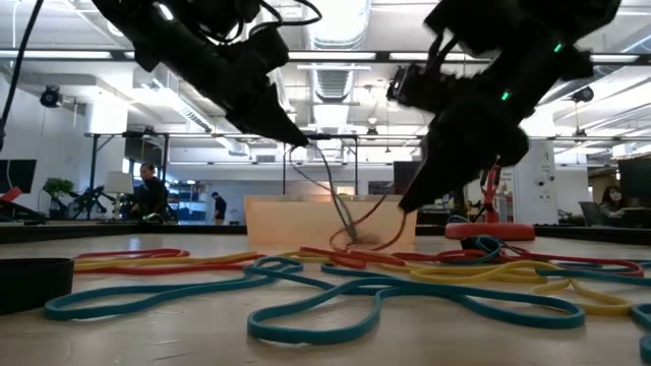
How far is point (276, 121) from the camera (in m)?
0.39
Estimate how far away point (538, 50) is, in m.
0.28
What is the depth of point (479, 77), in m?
0.30
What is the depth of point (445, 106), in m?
0.31
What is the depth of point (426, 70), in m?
0.29
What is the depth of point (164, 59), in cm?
38.1
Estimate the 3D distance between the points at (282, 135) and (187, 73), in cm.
12.7
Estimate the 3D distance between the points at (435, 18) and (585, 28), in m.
0.14
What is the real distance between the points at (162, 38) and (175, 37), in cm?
1.5
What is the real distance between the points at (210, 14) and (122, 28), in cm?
10.3
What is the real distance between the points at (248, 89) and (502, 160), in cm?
25.1
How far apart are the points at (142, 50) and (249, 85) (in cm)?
13.7
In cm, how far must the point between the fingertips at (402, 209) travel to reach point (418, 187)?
2.9
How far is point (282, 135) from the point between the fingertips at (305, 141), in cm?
3.1
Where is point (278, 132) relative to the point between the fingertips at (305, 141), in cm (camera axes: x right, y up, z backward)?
-3.1, 0.9, 1.7
